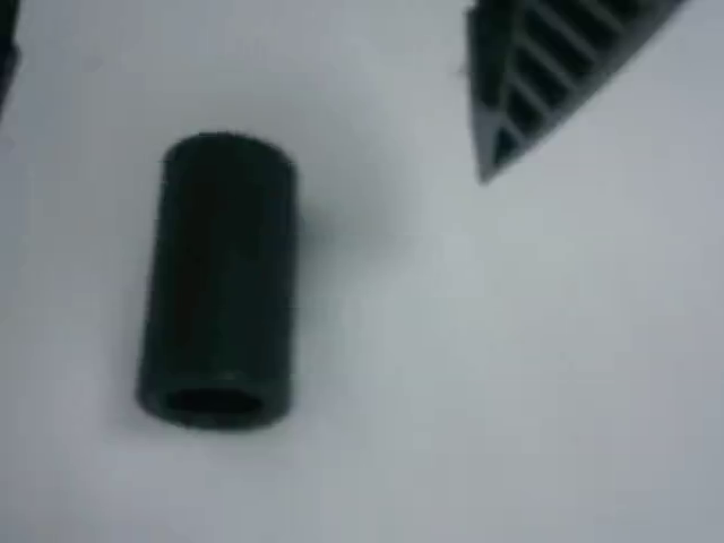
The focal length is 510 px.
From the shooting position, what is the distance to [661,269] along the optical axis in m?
0.164

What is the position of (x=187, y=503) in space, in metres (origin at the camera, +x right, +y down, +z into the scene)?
(-0.060, 0.085, 0.184)

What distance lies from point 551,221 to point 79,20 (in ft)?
0.449

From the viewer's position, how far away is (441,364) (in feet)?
0.561

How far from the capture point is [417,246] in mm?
154

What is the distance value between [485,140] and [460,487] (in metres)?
0.145

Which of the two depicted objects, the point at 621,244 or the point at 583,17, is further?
the point at 621,244

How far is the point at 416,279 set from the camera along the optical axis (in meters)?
0.158

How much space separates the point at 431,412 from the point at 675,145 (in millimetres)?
112

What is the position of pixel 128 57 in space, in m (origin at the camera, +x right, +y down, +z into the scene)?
(-0.056, -0.051, 0.128)

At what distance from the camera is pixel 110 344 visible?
0.517ft

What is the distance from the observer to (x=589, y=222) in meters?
0.156

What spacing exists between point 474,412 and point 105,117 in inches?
5.75

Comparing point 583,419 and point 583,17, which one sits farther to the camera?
point 583,419

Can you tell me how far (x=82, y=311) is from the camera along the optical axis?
0.153 metres

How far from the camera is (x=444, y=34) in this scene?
0.435 feet
